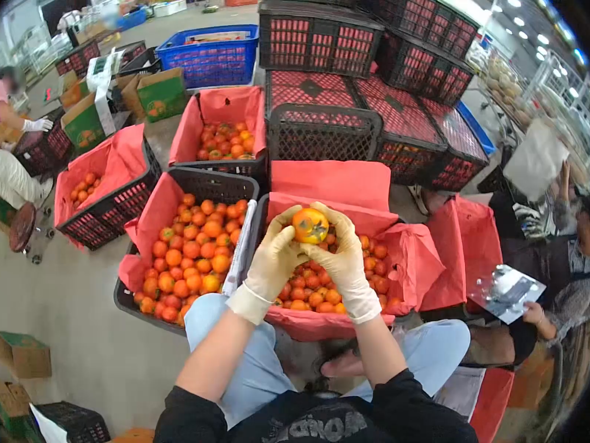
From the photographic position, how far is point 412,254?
0.640 metres

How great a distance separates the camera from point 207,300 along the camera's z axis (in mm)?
370

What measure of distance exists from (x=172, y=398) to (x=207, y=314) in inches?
6.58

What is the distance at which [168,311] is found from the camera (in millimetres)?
539

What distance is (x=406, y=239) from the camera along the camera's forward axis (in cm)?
65.9

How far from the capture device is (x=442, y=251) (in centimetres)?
80.6

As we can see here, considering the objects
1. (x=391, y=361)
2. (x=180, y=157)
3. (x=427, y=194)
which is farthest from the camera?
(x=427, y=194)

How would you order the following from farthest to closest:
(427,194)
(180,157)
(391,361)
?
(427,194) → (180,157) → (391,361)

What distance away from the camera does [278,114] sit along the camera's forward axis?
1.908ft

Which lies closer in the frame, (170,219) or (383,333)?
(383,333)

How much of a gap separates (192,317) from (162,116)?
1.307 metres

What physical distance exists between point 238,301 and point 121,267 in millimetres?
429

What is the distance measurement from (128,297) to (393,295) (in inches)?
33.23

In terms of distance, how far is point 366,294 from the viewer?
1.134 ft

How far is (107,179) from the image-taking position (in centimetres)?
70.6

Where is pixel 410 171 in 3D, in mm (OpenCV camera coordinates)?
(484, -211, 847)

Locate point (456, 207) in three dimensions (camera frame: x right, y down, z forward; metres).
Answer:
(0.666, -0.063, 0.763)

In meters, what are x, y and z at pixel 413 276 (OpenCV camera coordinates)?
(0.362, 0.162, 0.608)

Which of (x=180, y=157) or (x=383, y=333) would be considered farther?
(x=180, y=157)

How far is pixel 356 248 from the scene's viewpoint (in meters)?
0.348

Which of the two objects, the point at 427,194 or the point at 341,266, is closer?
the point at 341,266

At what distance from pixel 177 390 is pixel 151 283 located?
1.390ft

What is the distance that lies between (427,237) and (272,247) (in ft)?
1.940
